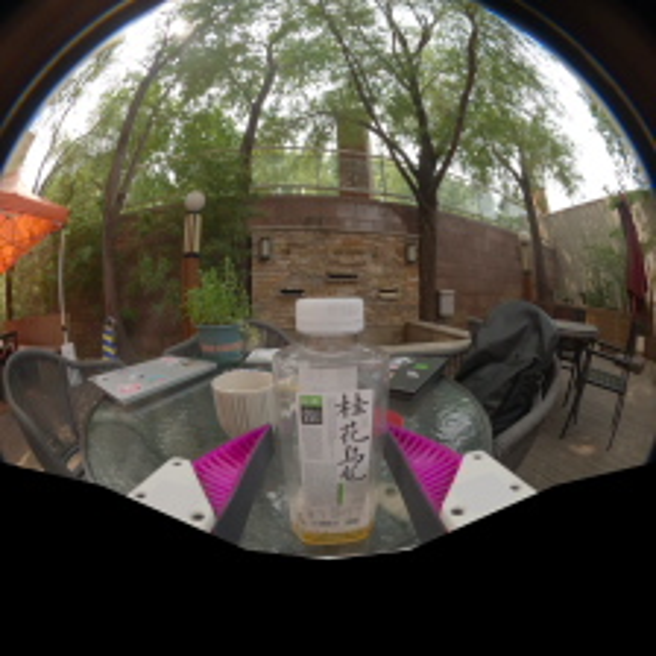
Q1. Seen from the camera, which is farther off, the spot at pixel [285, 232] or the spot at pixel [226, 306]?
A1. The spot at pixel [285, 232].

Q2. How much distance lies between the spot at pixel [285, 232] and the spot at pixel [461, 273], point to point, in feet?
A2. ~9.9 feet.

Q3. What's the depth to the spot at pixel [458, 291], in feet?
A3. ~13.2 feet.

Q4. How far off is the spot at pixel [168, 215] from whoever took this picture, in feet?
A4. ~8.4 feet.

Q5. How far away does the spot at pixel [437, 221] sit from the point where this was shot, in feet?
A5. ~12.5 feet.

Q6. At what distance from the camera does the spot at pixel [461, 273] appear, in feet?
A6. ~13.1 feet.

